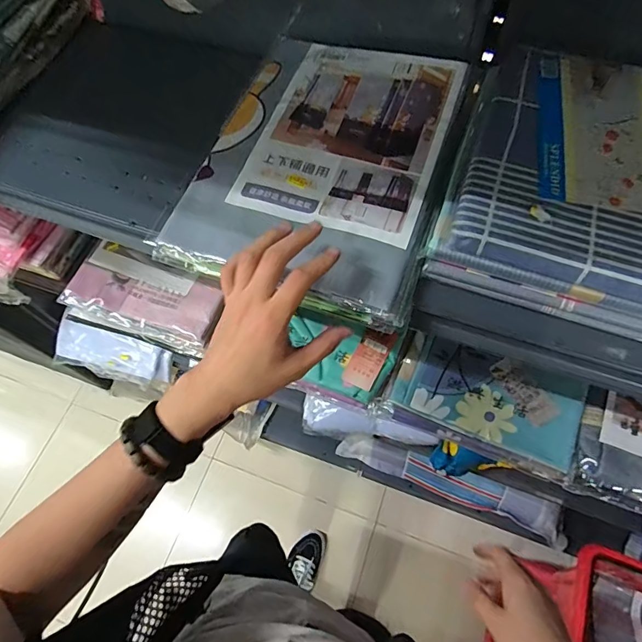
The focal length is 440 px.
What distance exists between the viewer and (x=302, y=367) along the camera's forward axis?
396 millimetres

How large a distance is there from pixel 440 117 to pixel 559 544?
3.883 ft

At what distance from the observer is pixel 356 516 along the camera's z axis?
1406mm

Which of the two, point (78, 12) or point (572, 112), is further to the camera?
point (78, 12)

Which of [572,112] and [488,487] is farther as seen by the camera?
[488,487]

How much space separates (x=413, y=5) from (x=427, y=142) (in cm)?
19.0

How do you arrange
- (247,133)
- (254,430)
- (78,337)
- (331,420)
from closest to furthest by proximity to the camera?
(247,133) → (331,420) → (78,337) → (254,430)

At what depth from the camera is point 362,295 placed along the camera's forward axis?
0.431 meters

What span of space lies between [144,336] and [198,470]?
0.848m

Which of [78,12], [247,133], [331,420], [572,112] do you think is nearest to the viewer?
[572,112]

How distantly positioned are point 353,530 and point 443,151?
1243 mm

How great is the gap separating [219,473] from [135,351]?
0.554 m

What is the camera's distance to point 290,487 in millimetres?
1462

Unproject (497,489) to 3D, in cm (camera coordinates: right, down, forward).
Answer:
(48.5, 46.3, 120.5)

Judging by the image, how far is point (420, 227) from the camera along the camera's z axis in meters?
0.457

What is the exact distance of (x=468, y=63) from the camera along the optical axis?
54.6 cm

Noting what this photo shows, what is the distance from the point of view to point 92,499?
1.227 feet

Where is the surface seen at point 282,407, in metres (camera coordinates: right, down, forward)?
(-0.125, 0.285, 1.443)

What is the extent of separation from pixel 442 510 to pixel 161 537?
0.900 meters

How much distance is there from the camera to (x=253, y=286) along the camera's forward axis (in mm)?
380

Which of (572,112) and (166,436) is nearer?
(166,436)

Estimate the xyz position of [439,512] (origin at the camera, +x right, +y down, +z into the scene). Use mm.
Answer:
(369, 597, 1365)

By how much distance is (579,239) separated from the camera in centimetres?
39.6
